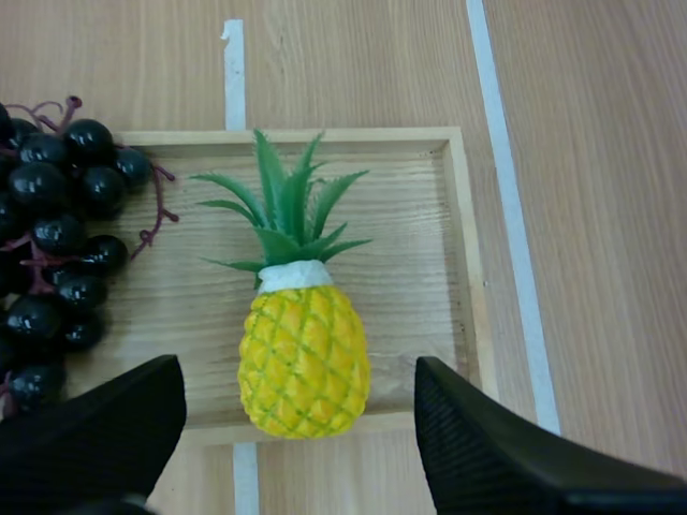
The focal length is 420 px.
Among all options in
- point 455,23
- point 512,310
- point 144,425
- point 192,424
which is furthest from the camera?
point 455,23

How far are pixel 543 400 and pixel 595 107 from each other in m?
0.193

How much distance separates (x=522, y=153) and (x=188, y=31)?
0.226 metres

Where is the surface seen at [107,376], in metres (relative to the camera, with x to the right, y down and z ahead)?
(-0.121, 0.058, 0.210)

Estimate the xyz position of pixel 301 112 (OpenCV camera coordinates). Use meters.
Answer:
(-0.028, -0.092, 0.258)

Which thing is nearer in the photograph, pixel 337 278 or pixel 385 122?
pixel 337 278

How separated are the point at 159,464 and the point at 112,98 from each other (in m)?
0.231

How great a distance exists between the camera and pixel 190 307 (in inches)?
8.65

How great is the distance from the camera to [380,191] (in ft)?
0.794

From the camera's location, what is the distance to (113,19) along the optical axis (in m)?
0.262

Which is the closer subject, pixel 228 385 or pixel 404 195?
pixel 228 385

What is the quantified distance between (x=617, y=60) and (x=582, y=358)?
0.206 m

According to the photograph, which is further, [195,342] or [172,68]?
[172,68]

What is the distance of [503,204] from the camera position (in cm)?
25.6

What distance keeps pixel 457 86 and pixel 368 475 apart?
24.0 centimetres

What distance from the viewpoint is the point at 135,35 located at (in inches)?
10.27

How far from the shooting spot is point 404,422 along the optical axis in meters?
0.202

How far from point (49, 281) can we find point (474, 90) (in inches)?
10.40

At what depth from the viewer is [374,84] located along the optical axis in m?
0.266

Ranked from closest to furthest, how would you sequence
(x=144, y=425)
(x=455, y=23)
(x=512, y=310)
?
(x=144, y=425)
(x=512, y=310)
(x=455, y=23)

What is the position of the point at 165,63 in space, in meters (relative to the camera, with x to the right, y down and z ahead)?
(-0.113, -0.123, 0.258)

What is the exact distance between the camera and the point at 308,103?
260 millimetres

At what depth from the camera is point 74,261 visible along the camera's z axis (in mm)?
194
